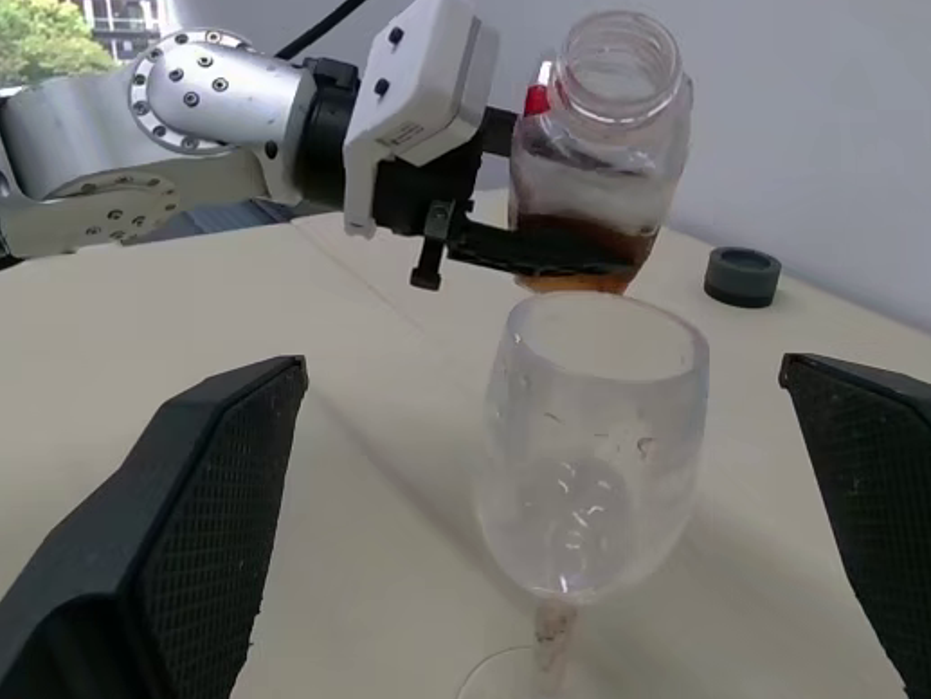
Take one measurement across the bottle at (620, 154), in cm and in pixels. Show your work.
Real span ≈ 5.9 cm
Edge pixels: (512, 144), (685, 160)
Span in the image = √((685 - 512)² + (160 - 144)²) = 174 px
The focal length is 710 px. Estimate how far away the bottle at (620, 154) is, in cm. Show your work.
Depth = focal length × real span / span in the image = 710 × 5.9 / 174 = 24.1 cm
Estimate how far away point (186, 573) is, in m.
0.065
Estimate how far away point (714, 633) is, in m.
0.319
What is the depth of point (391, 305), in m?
0.596
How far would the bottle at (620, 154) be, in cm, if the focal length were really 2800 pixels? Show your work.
Depth = focal length × real span / span in the image = 2800 × 5.9 / 174 = 94.9 cm
